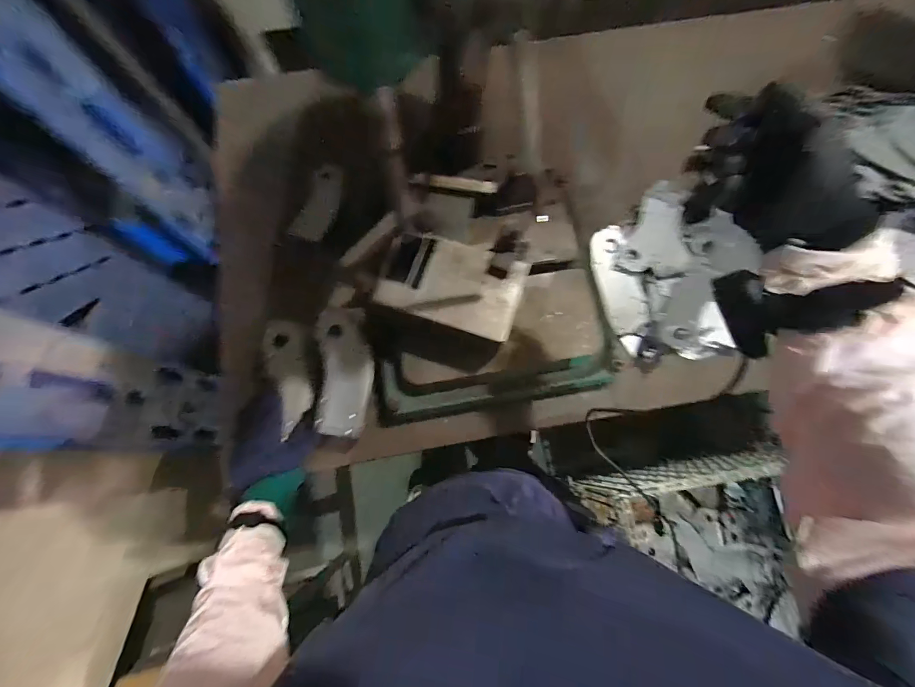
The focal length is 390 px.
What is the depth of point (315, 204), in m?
0.706
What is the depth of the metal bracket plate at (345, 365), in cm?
56.9
